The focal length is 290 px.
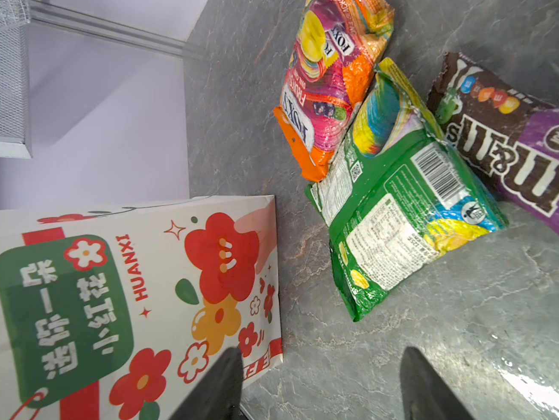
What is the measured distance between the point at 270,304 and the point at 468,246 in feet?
0.850

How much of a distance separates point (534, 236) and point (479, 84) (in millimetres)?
84

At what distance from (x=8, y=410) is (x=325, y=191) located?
23.6 cm

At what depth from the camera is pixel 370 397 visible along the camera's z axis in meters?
0.256

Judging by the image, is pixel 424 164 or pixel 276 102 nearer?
pixel 424 164

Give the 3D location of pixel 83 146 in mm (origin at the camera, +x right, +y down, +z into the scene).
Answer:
(-430, -134, 711)

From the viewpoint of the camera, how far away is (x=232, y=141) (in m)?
0.510

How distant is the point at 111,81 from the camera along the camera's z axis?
2.427ft

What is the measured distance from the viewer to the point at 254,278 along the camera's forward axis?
0.333 meters

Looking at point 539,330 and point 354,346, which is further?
point 354,346

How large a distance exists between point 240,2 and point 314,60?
0.299m

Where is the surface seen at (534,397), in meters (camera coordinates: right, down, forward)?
(0.142, 0.098, 0.145)

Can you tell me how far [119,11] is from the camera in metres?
0.684

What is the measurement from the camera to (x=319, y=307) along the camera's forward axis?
0.314 metres

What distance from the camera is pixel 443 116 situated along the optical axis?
164mm

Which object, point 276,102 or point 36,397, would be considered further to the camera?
point 276,102

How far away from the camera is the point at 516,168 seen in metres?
0.128
